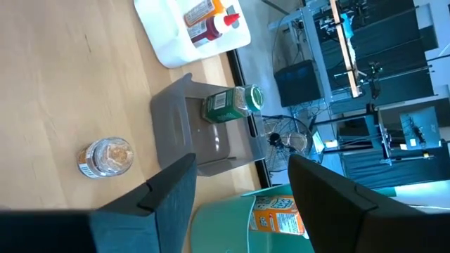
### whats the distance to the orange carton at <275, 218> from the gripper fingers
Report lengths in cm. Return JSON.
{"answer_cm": 34.3}

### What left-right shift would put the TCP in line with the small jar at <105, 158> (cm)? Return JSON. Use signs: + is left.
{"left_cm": 12.6}

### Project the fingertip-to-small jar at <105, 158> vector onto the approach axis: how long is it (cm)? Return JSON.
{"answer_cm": 10.0}

